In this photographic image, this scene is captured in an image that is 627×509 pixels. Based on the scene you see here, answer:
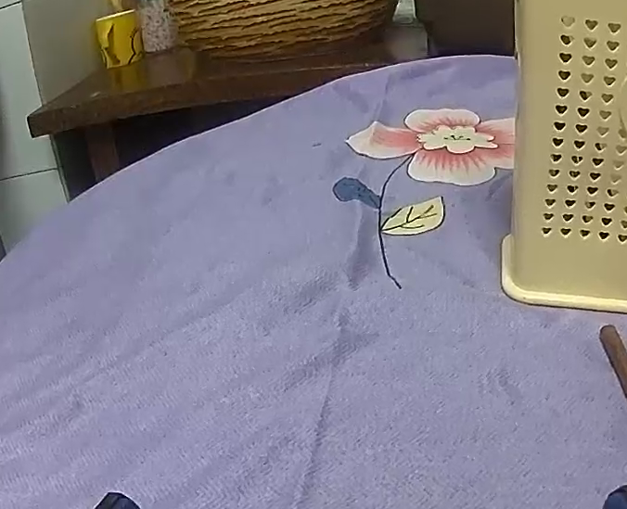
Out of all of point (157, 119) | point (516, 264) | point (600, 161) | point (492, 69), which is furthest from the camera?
point (157, 119)

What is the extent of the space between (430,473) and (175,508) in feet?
0.287

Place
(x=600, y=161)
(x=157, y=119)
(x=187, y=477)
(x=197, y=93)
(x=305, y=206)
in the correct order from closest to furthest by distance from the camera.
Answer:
(x=187, y=477) < (x=600, y=161) < (x=305, y=206) < (x=197, y=93) < (x=157, y=119)

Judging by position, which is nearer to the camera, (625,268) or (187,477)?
(187,477)

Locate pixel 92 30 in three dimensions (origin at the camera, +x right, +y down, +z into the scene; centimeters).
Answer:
(-44.0, -45.1, 100.6)

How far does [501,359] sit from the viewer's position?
0.720 ft

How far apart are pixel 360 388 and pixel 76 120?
74.1 centimetres

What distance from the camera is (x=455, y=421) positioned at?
195 millimetres

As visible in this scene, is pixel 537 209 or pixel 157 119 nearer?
pixel 537 209

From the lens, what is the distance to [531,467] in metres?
0.173

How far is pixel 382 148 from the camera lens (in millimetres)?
423

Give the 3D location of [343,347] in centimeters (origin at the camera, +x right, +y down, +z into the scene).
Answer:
(1.2, 3.9, 23.5)

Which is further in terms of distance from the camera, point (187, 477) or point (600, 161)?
point (600, 161)

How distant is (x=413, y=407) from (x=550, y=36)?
14.9 centimetres

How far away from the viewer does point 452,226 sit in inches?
12.41

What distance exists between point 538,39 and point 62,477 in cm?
24.2

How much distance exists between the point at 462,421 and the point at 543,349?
55mm

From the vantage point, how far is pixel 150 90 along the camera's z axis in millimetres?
777

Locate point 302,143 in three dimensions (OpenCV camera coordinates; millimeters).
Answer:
(-9, -88, 445)

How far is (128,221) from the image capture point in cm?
36.5

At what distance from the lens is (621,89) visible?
0.618 ft

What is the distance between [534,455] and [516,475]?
0.011 meters

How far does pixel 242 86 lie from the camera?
0.767m
